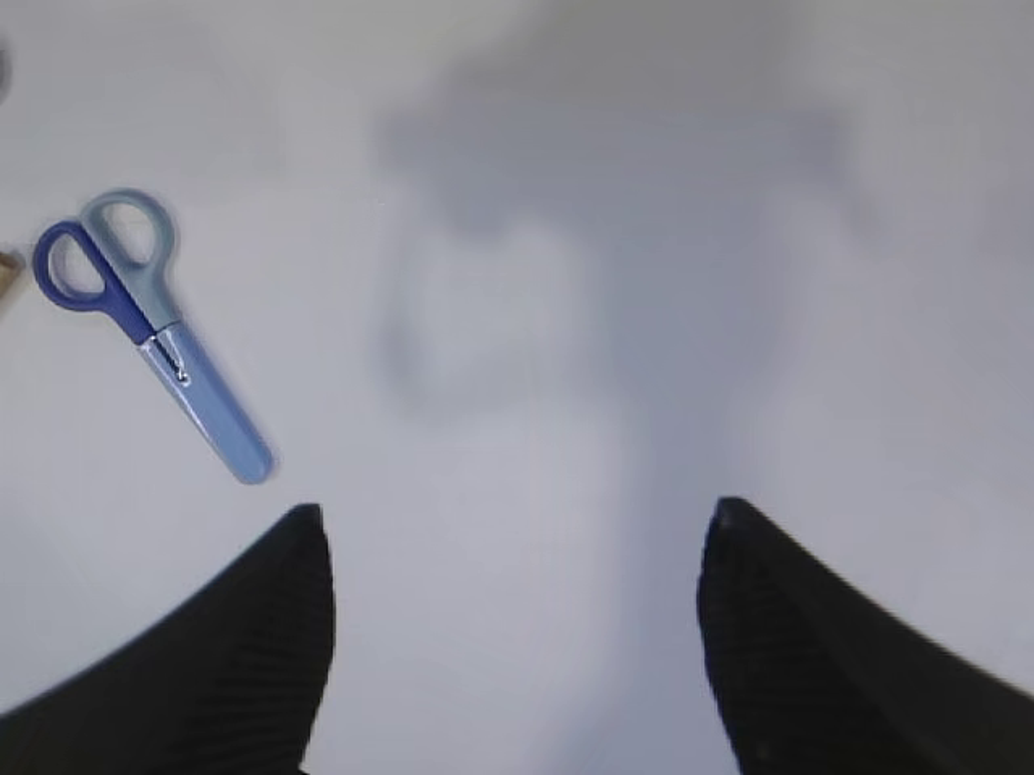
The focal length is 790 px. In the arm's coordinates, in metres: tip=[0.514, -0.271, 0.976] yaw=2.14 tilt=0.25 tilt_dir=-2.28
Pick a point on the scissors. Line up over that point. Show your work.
Scissors: pixel (134, 297)
Where the gripper would land: (539, 334)
Offset right in the image ≈ -0.153 m
Offset up in the image ≈ 0.013 m
Image right, in the arm's axes = (cos(yaw), sin(yaw)) = (cos(2.14), sin(2.14)) = (-0.539, 0.842)
Image up, in the arm's axes = (-sin(yaw), cos(yaw)) = (-0.842, -0.539)
Move = offset right * image right + offset up * image up = -0.153 * (-0.539, 0.842) + 0.013 * (-0.842, -0.539) = (0.072, -0.136) m
Target = tip + move = (0.514, -0.271) + (0.072, -0.136) = (0.586, -0.407) m
Distance to move = sqrt(0.072^2 + (-0.136)^2) = 0.154 m
Already lined up (within 0.02 m)? 0.154 >= 0.02, so no
